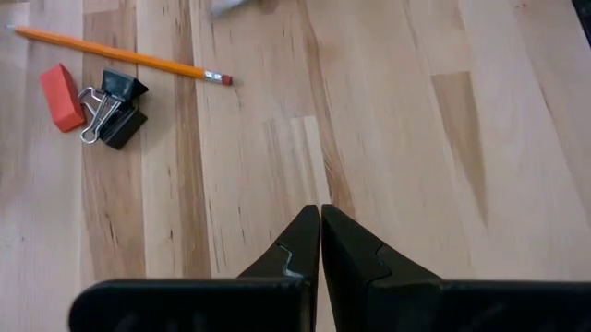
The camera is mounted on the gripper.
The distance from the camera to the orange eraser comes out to 21 centimetres.
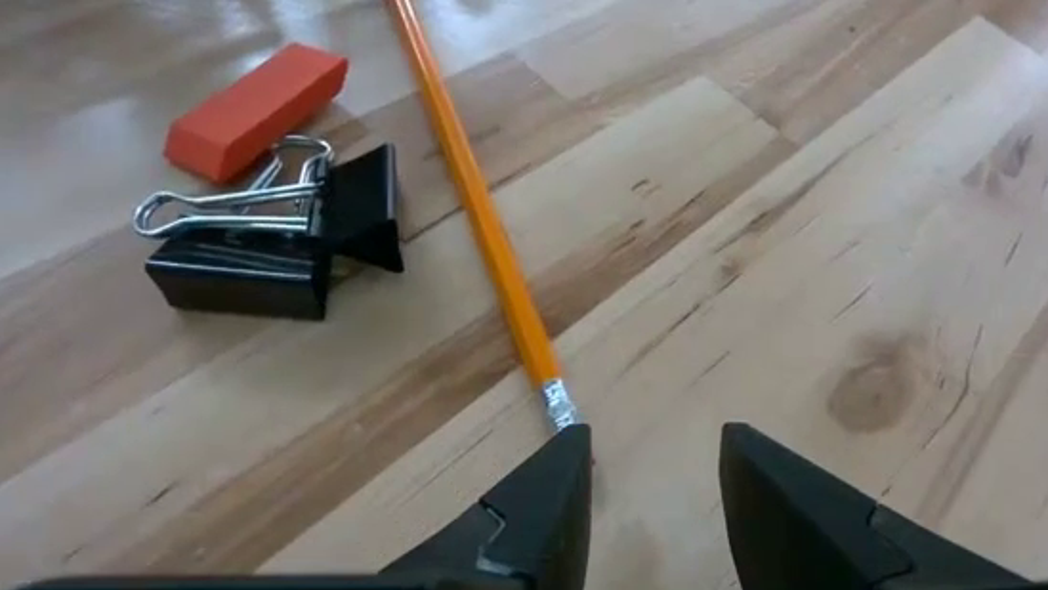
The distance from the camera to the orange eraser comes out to 15 centimetres.
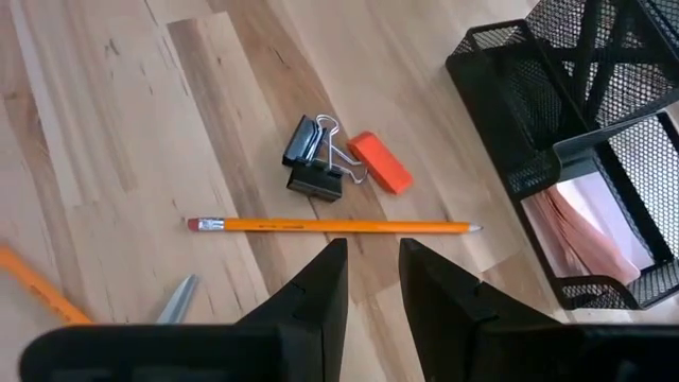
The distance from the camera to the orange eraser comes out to 24 centimetres.
